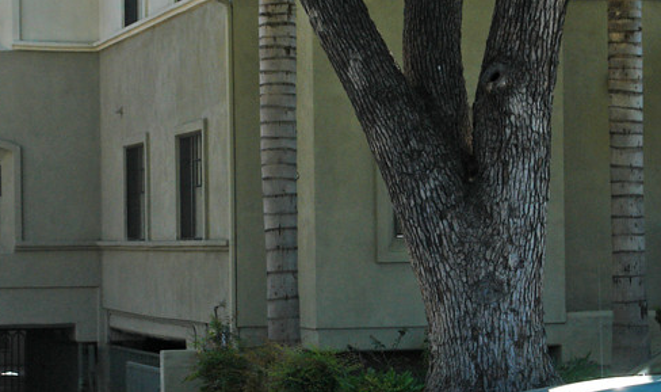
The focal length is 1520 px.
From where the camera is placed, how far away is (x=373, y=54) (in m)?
11.8

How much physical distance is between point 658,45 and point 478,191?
8.82 meters

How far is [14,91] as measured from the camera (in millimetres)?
24839

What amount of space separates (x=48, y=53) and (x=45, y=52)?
0.05m

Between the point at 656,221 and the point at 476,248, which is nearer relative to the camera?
the point at 476,248

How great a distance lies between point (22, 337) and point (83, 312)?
2906mm

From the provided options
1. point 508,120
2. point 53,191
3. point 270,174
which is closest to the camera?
point 508,120

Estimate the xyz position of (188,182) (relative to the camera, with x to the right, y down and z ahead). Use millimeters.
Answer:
(-1964, -190, 21106)

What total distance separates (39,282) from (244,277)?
23.7ft

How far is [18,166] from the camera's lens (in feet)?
81.4

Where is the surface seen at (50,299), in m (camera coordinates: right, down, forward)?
(-4.59, 1.69, 25.02)

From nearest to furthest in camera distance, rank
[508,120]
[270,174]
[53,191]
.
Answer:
[508,120]
[270,174]
[53,191]

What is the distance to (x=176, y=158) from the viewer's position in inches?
835

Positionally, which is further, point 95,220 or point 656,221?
point 95,220

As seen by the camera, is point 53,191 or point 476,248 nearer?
point 476,248

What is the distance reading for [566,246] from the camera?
19377 millimetres

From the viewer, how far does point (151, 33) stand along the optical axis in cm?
2229

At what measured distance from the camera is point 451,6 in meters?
12.2

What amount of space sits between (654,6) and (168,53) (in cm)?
672

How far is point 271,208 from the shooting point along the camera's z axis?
1728 cm

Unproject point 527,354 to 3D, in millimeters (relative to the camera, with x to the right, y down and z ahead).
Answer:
(1525, 1225, 11804)

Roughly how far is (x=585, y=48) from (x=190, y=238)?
19.6ft

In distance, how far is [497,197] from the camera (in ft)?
38.4
